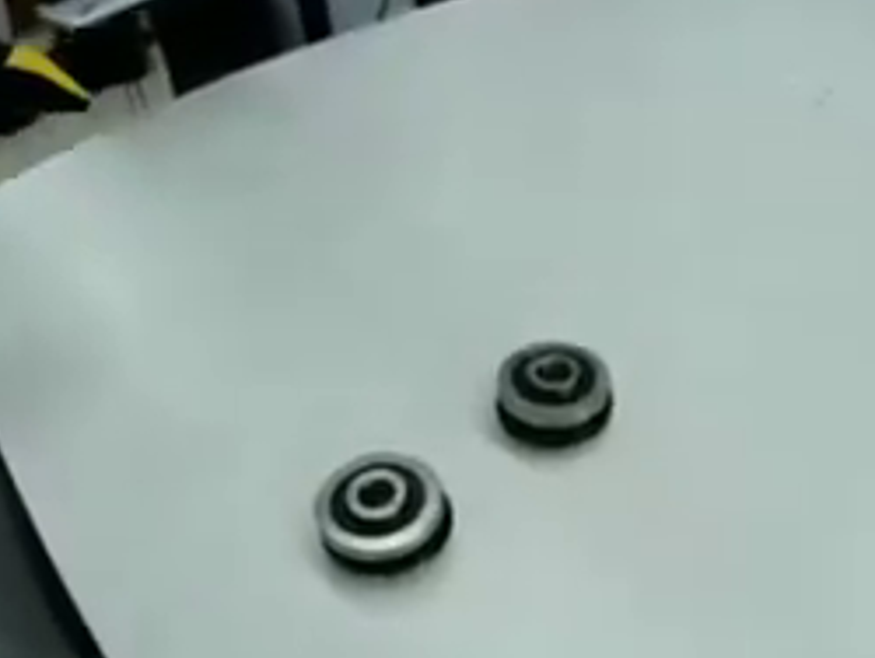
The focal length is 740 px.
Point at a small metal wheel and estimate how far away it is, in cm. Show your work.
Position in the image: (383, 509)
Endpoints: (323, 544), (439, 486)
Span in the image = √((439 − 323)² + (544 − 486)²) = 130 px
Physical span ≈ 4.1 cm
Distance from the camera = focal length × physical span / span in the image = 740 × 4.1 / 130 = 23.3 cm
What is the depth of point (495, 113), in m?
0.513
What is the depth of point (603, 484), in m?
0.247
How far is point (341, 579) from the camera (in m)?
0.230
